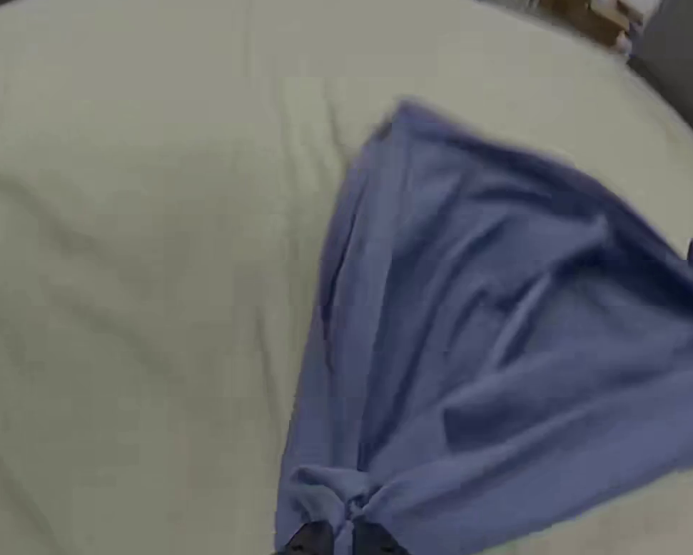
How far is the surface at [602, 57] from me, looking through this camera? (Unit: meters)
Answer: ~0.919 meters
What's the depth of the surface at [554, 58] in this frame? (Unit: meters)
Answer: ~0.720 meters
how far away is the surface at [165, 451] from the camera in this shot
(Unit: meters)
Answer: ~0.182 meters
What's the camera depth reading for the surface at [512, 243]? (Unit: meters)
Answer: ~0.257 meters
